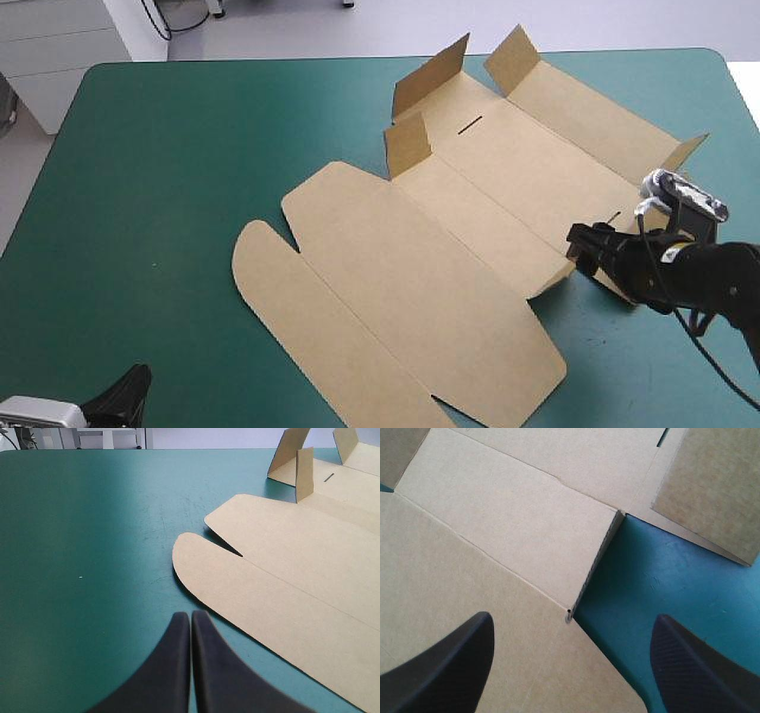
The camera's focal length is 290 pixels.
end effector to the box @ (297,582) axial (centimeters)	25.1
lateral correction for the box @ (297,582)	right
